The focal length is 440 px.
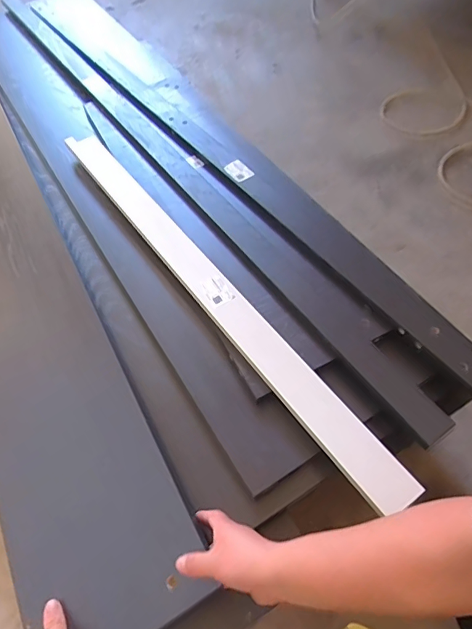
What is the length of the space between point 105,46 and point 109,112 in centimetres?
30.8

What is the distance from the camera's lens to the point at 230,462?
606 millimetres

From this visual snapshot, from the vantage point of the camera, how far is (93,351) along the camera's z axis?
2.239 feet

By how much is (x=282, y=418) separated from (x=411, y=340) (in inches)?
8.85

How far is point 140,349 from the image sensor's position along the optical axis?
72.1cm

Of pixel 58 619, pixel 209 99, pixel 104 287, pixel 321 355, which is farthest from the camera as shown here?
pixel 209 99

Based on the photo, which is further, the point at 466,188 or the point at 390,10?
the point at 390,10

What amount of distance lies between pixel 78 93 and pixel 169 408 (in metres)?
0.799

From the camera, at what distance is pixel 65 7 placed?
124.8 cm

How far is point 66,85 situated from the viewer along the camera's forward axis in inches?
41.73

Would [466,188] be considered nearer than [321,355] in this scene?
No

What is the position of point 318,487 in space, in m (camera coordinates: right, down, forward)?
(0.110, 0.229, 0.587)

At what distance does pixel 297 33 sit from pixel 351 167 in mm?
647

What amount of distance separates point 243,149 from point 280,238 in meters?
0.246

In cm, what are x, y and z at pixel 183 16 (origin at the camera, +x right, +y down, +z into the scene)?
(-19.0, -109.1, 162.2)

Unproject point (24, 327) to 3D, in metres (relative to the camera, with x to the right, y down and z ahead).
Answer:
(-0.354, 0.021, 0.745)

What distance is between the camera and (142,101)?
99.2cm

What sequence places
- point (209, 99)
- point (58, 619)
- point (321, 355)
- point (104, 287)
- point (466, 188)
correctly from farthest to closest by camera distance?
point (209, 99) > point (466, 188) > point (104, 287) > point (321, 355) > point (58, 619)

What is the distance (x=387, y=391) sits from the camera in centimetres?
60.2

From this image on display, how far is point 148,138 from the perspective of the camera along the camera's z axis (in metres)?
0.929

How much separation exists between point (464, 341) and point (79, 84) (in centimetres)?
99.6

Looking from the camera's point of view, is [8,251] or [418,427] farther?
[8,251]

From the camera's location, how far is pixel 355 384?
656mm
